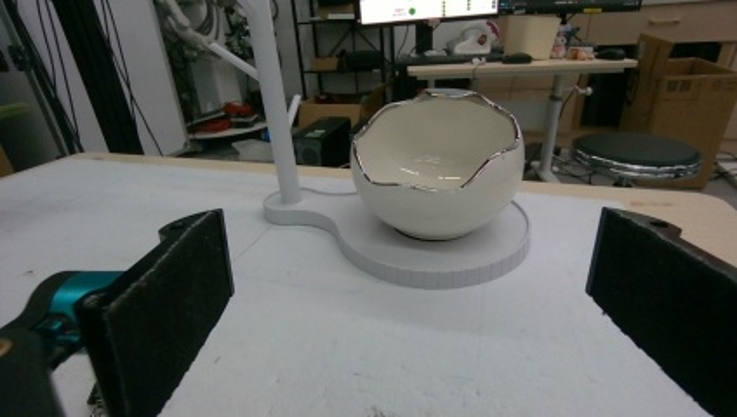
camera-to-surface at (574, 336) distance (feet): 0.7
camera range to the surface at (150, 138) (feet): 7.8
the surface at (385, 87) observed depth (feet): 9.2
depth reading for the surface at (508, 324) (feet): 0.8
